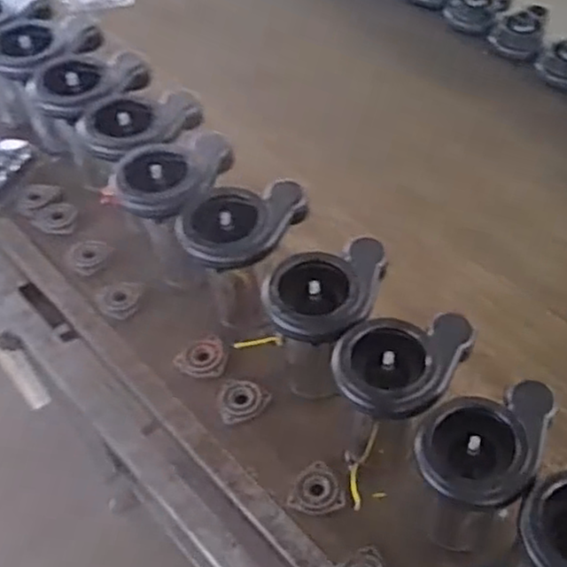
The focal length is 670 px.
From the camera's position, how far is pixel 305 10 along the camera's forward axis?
1.442 m

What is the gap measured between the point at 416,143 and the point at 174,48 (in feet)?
1.649

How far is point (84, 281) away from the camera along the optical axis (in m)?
1.119

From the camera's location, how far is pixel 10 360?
1213 millimetres

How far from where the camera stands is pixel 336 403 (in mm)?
874

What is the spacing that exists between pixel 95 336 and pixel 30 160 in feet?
1.332

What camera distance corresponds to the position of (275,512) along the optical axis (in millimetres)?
808

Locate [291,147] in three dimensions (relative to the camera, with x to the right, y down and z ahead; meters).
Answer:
(0.025, -0.275, 1.442)

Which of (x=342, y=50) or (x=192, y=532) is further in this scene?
(x=342, y=50)

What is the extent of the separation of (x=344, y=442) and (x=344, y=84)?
83.0 cm

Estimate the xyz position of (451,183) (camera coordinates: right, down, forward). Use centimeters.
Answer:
(33.6, -19.8, 133.5)

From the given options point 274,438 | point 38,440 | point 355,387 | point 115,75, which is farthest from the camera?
point 38,440

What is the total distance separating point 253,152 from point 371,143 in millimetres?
242

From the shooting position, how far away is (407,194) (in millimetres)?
1372

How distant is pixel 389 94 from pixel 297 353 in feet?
2.329

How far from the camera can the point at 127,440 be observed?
0.897m

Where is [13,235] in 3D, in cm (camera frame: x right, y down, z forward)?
(-41.8, -7.0, 118.0)

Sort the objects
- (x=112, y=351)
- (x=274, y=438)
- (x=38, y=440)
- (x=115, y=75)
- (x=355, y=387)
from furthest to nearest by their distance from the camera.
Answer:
(x=38, y=440) → (x=115, y=75) → (x=112, y=351) → (x=274, y=438) → (x=355, y=387)

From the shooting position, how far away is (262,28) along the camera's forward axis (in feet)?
4.673

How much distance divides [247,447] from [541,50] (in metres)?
1.047

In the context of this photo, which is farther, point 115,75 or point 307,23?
point 307,23

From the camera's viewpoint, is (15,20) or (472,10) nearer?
(15,20)

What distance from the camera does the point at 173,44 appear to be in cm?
141.8
